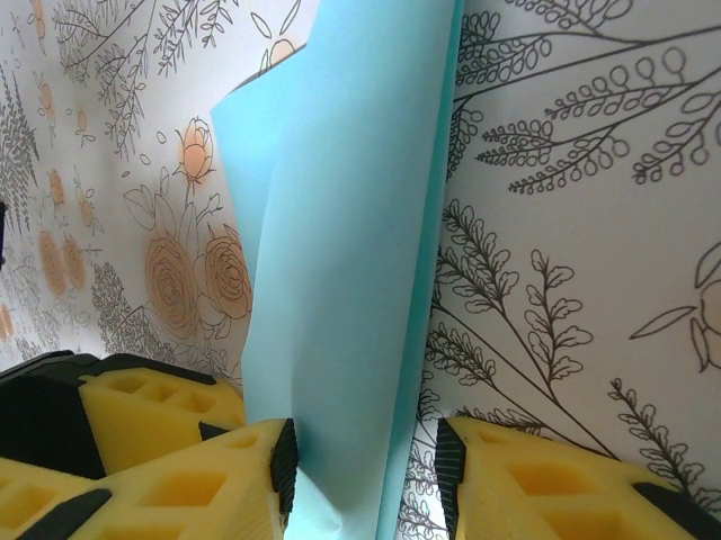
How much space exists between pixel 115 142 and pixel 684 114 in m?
0.181

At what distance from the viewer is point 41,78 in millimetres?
209

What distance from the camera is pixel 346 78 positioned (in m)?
0.081

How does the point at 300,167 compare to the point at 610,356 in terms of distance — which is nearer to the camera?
the point at 610,356

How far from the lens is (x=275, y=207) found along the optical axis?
96mm

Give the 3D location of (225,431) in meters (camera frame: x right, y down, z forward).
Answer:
(-0.038, 0.044, 0.120)

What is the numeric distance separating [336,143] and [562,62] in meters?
0.040

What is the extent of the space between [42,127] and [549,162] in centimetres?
25.2

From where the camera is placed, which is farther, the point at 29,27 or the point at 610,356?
the point at 29,27

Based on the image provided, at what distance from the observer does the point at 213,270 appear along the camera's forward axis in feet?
0.463

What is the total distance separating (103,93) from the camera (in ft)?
0.553

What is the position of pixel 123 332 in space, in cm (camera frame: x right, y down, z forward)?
(-11.2, 2.9, 20.4)

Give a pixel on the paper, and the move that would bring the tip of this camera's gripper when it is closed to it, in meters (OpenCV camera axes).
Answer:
(338, 248), offset (-0.006, -0.040, -0.005)

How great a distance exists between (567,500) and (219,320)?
0.115 metres

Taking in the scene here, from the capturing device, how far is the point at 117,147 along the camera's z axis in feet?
0.558

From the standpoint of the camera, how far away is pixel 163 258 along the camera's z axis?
0.532ft

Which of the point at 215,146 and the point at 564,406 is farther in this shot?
the point at 215,146

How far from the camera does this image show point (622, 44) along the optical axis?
0.198 feet
